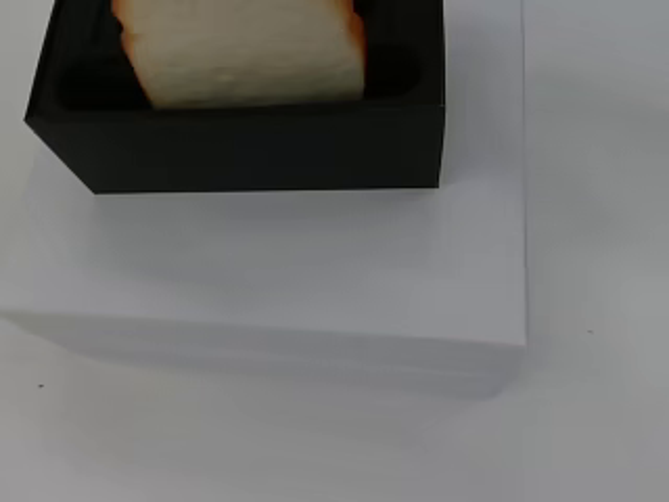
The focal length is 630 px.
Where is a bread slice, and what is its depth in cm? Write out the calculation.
Pixel: (199, 53)
Edges: (128, 54), (362, 54)
Apparent span = 362 - 128 = 234 px
Actual span: about 10.1 cm
Distance = focal length * actual span / apparent span = 630 * 10.1 / 234 = 27.2 cm
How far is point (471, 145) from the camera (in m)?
0.350
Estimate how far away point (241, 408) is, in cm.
41.1
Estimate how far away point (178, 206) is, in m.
0.353
